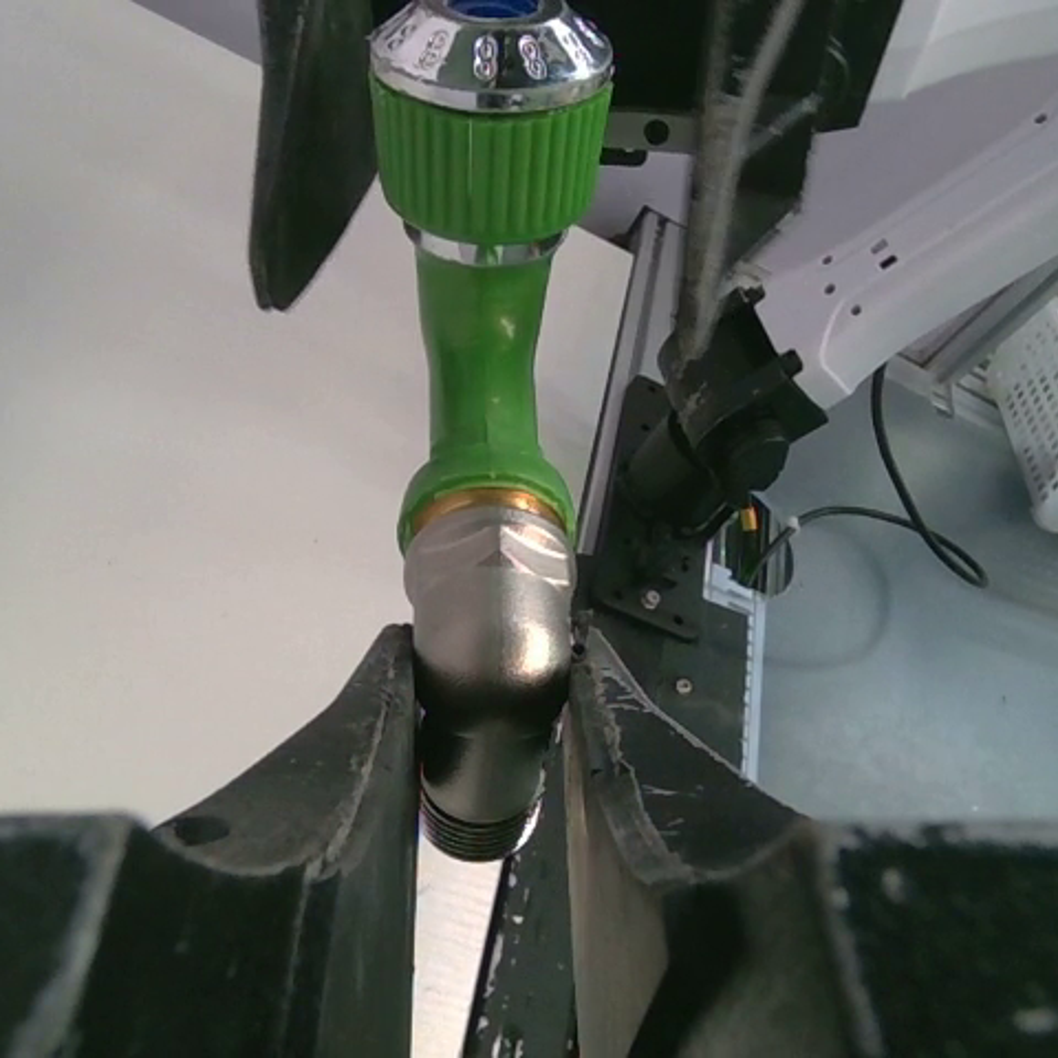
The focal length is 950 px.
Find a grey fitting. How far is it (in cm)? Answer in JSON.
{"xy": [486, 556], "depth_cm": 13.1}
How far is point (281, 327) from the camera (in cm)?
57.1
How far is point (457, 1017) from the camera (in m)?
0.399
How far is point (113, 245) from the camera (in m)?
0.556
